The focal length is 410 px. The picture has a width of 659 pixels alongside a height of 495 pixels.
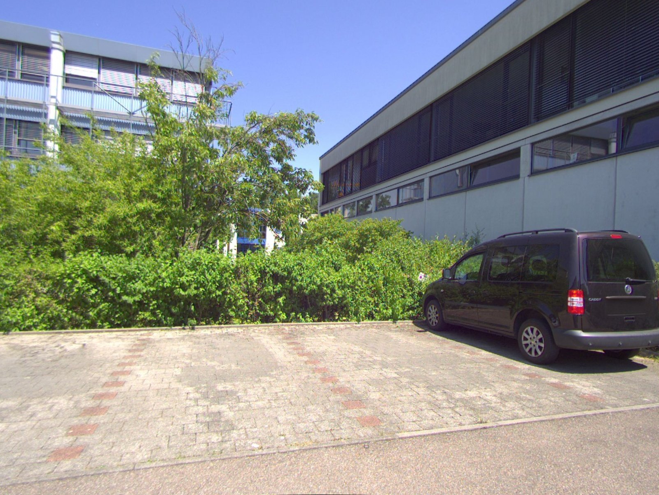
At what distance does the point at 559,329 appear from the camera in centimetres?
541

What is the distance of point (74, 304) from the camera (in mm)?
7450

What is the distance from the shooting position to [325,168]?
33208mm

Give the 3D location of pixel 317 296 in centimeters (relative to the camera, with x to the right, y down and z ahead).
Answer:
(-26, 100, 860)

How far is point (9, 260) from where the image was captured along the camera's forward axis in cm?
746

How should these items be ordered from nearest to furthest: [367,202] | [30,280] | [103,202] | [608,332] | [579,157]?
[608,332]
[30,280]
[103,202]
[579,157]
[367,202]

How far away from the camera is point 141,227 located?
9289 mm

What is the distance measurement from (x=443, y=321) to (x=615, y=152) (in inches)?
236

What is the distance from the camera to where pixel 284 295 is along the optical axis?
28.1 feet

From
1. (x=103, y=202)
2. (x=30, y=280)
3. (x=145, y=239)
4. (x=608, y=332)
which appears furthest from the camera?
(x=145, y=239)

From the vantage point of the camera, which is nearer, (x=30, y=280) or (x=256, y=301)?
(x=30, y=280)

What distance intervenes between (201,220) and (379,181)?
45.4ft

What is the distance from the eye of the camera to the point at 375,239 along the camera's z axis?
16.0 metres

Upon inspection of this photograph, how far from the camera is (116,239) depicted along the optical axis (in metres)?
7.98

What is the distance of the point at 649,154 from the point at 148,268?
35.5 feet

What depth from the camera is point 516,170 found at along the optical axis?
42.1 ft

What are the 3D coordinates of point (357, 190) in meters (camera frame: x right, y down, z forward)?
(1.78, -3.43, 25.57)

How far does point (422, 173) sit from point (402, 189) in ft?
8.88

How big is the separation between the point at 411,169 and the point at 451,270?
1209 cm

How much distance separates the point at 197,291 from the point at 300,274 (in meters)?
2.06

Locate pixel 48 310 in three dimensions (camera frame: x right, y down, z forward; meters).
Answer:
(-5.15, 1.11, 7.37)

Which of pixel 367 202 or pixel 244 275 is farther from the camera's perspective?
pixel 367 202

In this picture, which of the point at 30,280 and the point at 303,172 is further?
the point at 303,172
